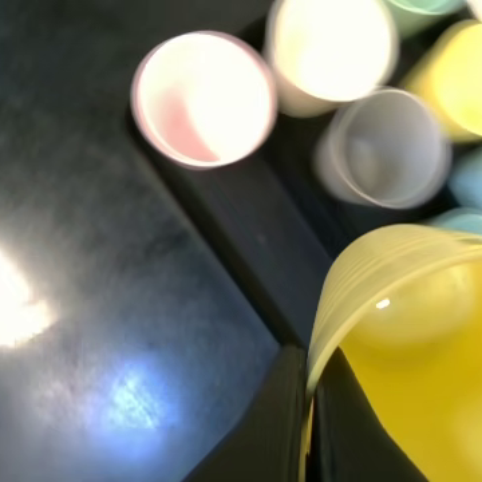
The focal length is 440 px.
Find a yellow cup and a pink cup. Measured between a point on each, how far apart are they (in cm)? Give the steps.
Yellow cup: pixel (466, 78), depth ≈ 28.1 cm
Pink cup: pixel (205, 107), depth ≈ 25.9 cm
Gap in the image plane ≈ 16.8 cm
Depth gap = 28.1 − 25.9 = 2.2 cm
Total distance = √(gap in the image plane² + depth gap²) = √(16.8² + 2.2²) = 16.9 cm
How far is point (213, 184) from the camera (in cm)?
32.4
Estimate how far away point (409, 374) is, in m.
0.147
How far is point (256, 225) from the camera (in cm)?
33.3
